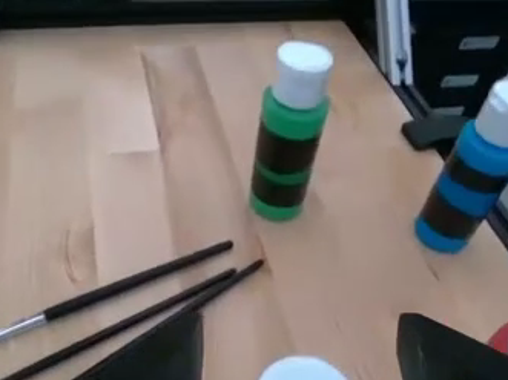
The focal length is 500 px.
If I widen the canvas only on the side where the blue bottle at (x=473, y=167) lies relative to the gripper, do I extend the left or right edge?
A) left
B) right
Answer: B
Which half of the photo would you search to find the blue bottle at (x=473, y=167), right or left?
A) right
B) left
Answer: A
